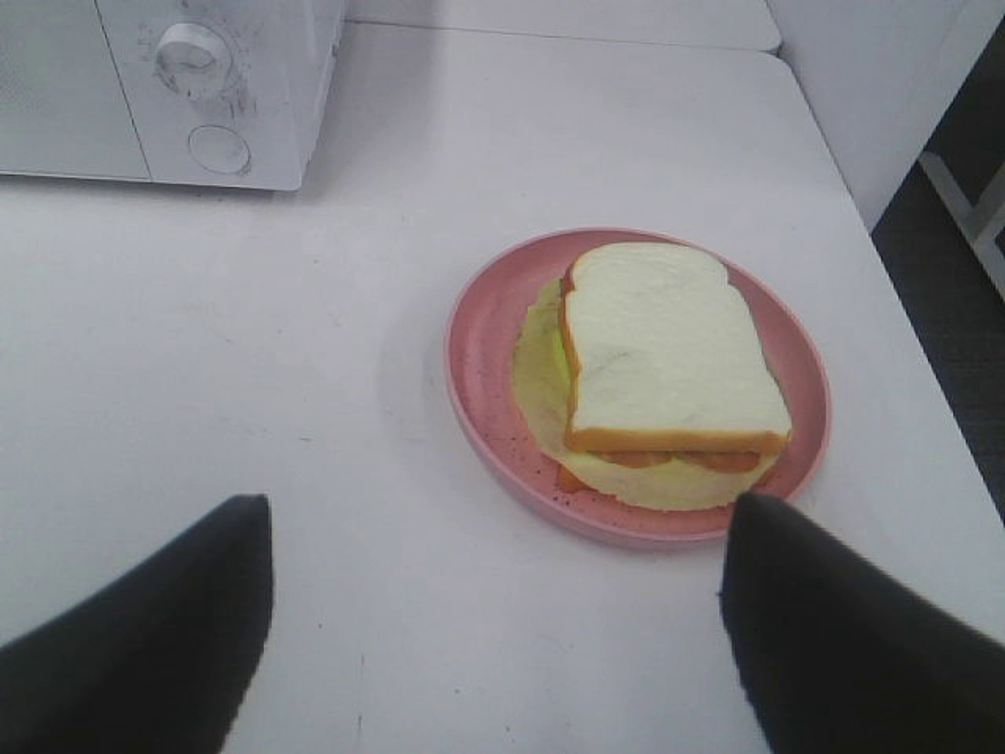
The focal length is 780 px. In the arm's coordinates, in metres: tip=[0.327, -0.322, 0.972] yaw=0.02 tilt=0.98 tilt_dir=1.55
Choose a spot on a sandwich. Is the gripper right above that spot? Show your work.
Sandwich: at (669, 355)
Going straight down, the gripper lands: below the picture
Error right in the picture ≈ 0.105 m
Error up in the picture ≈ 0.180 m
Picture right, in the arm's axes = (cos(yaw), sin(yaw)) = (cos(0.02), sin(0.02)) = (1.000, 0.020)
Picture up, in the arm's axes = (-sin(yaw), cos(yaw)) = (-0.020, 1.000)
Move = error right × picture right + error up × picture up = 0.105 × (1.000, 0.020) + 0.180 × (-0.020, 1.000) = (0.101, 0.182) m
New position = tip + move = (0.327, -0.322) + (0.101, 0.182) = (0.428, -0.140) m
Length of the move = √(0.101² + 0.182²) = 0.208 m
Lined up (within 0.02 m)? 0.208 ≥ 0.02, so no
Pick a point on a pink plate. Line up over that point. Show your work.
Pink plate: at (489, 379)
Going straight down, the gripper lands: below the picture
Error right in the picture ≈ 0.017 m
Error up in the picture ≈ 0.190 m
Picture right, in the arm's axes = (cos(yaw), sin(yaw)) = (cos(0.02), sin(0.02)) = (1.000, 0.020)
Picture up, in the arm's axes = (-sin(yaw), cos(yaw)) = (-0.020, 1.000)
Move = error right × picture right + error up × picture up = 0.017 × (1.000, 0.020) + 0.190 × (-0.020, 1.000) = (0.013, 0.190) m
New position = tip + move = (0.327, -0.322) + (0.013, 0.190) = (0.340, -0.132) m
Length of the move = √(0.013² + 0.190²) = 0.190 m
Lined up already (within 0.02 m)? 0.190 ≥ 0.02, so no
